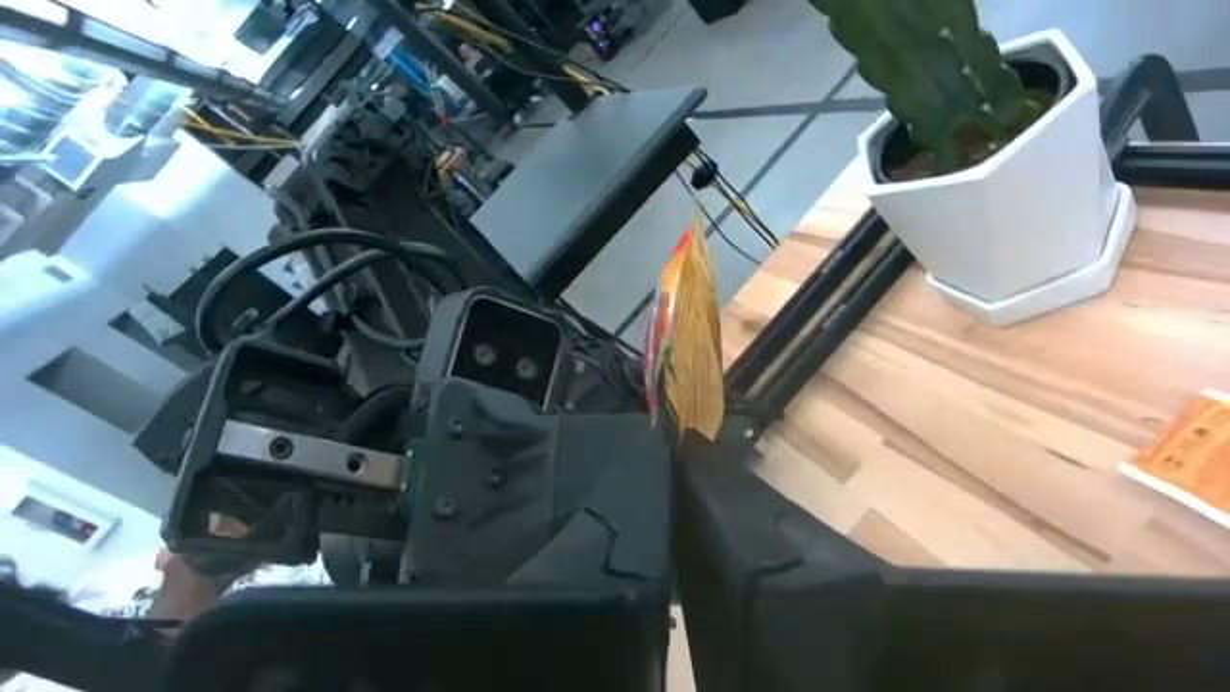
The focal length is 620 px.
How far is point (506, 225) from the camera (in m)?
1.031
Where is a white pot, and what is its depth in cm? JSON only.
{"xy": [1006, 223], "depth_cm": 37.3}
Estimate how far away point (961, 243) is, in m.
0.399
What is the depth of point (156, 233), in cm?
479.9
